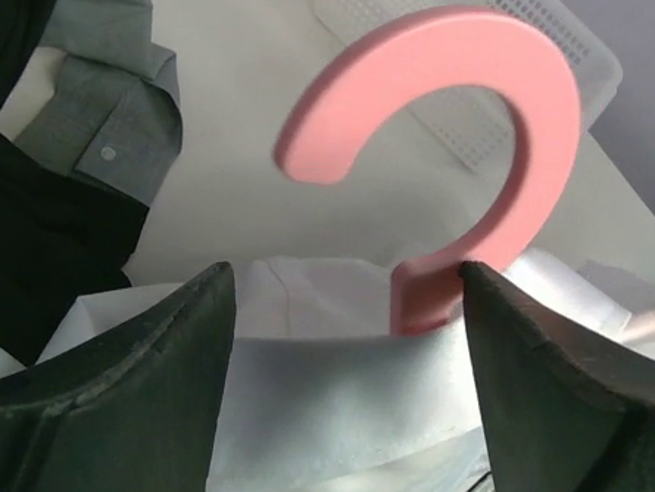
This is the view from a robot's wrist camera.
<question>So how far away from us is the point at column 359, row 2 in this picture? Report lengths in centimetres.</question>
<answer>Depth: 59.1 cm.</answer>
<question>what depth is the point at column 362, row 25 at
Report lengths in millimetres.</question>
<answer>611 mm or so.</answer>
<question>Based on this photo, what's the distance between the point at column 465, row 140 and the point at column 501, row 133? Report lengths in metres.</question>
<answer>Roughly 0.044 m.</answer>
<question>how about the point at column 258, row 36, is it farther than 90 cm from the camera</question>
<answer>no</answer>
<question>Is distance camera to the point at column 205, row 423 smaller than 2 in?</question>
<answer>no</answer>
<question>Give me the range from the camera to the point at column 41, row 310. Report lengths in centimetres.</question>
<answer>34.9 cm from the camera.</answer>
